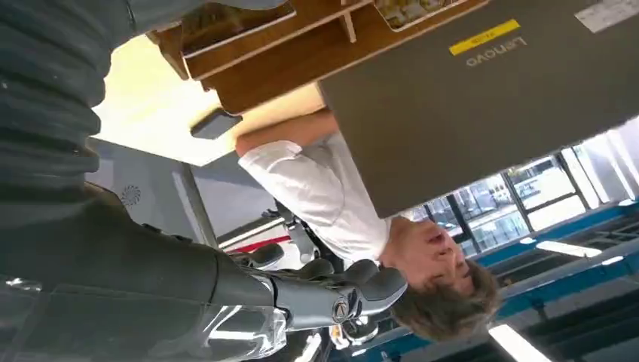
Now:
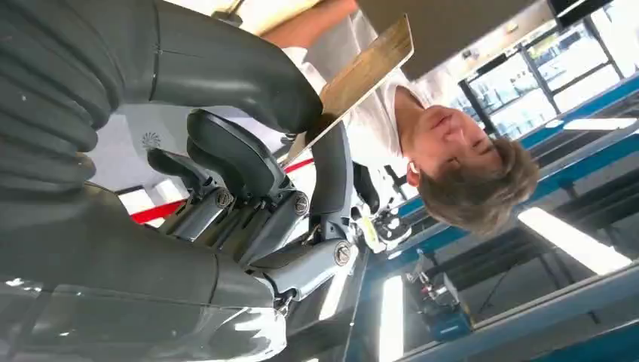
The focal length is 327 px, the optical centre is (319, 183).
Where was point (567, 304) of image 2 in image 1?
out of view
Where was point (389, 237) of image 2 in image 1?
[354, 334]
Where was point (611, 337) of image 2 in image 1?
out of view
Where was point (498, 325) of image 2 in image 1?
out of view
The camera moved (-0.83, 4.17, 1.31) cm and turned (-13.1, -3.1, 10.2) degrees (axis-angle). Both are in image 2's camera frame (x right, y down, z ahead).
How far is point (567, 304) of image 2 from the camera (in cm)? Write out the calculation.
Match in image 1: out of view, so can't triangulate
Depth by eye ≈ 211.0 cm
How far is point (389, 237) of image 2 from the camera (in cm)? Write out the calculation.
Match in image 1: (354, 334)
Lens distortion: small
Without the rotation = (354, 334) rotated by (13.1, 3.1, -10.2) degrees = (387, 243)
Parallax in y = 243 - 237 = 6 px, too small to triangulate
Depth by eye ≈ 226.4 cm
